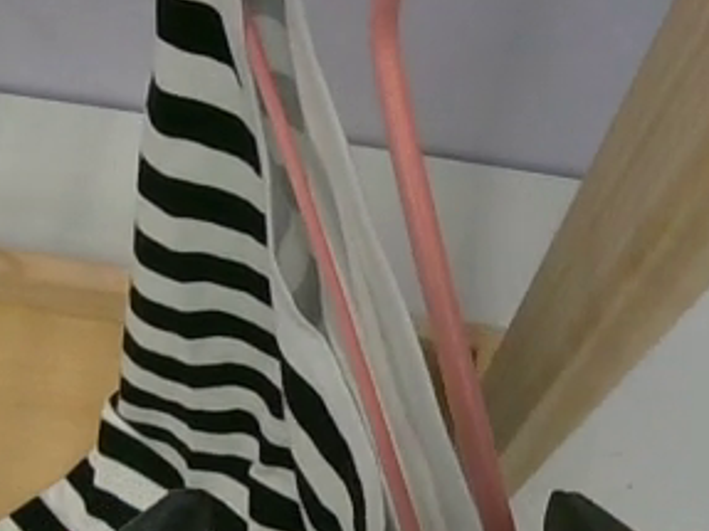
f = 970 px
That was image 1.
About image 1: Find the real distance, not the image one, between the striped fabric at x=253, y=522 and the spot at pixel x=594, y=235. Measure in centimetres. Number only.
31.4
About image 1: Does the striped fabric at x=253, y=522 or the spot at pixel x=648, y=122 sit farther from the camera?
striped fabric at x=253, y=522
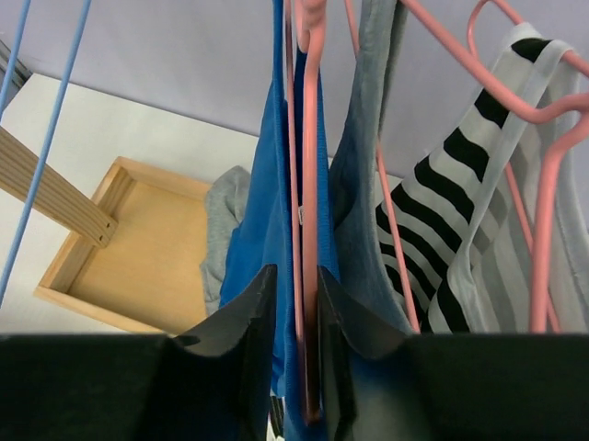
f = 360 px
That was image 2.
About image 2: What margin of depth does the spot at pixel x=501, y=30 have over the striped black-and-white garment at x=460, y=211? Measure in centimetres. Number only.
7.4
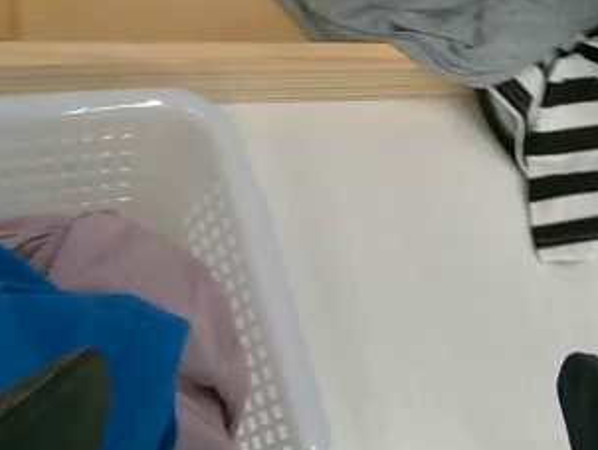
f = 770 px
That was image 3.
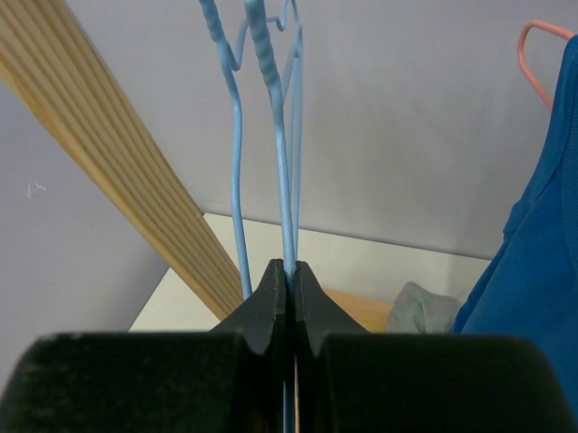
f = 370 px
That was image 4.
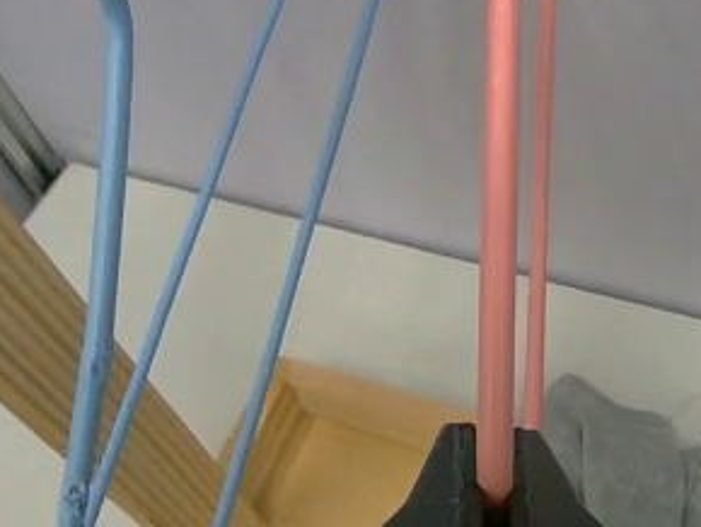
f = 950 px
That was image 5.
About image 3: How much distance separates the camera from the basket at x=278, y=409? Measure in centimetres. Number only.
38.2
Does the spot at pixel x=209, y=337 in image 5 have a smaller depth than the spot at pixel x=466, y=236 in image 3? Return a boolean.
false
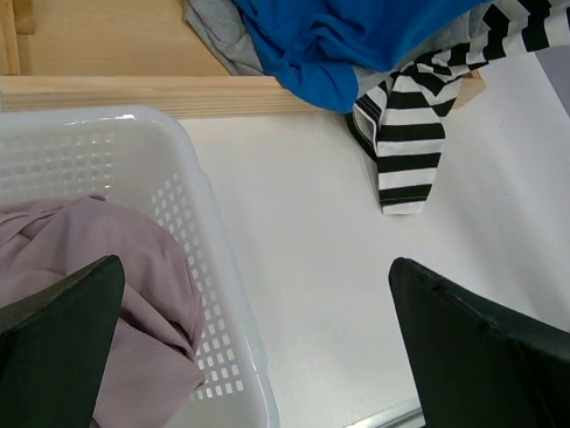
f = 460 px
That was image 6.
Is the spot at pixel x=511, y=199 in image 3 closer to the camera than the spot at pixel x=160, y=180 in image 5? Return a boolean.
true
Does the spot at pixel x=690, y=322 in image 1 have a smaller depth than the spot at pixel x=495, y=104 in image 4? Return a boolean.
false
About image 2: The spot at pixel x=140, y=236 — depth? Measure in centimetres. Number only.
57.1
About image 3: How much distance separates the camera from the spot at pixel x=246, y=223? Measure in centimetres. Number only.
40.5
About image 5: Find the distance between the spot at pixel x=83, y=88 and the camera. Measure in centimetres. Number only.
73.9
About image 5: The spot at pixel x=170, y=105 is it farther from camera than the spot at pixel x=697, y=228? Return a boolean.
true
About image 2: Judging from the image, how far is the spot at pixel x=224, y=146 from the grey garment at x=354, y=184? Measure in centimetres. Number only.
44.2
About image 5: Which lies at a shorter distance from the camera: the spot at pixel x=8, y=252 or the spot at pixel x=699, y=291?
spot at pixel x=8, y=252
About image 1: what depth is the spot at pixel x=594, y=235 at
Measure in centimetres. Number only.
22.1
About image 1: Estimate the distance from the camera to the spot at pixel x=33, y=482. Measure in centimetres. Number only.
56.2
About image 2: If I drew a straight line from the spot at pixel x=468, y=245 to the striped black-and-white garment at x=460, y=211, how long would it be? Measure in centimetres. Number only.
3.1
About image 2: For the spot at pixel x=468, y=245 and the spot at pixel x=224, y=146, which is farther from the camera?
spot at pixel x=224, y=146
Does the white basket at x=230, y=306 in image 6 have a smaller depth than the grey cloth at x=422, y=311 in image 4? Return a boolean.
true
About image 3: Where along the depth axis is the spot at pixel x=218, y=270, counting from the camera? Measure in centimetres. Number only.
42.1
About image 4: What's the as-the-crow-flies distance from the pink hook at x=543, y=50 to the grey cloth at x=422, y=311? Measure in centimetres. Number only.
33.1
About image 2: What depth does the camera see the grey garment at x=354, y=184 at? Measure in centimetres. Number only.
25.6
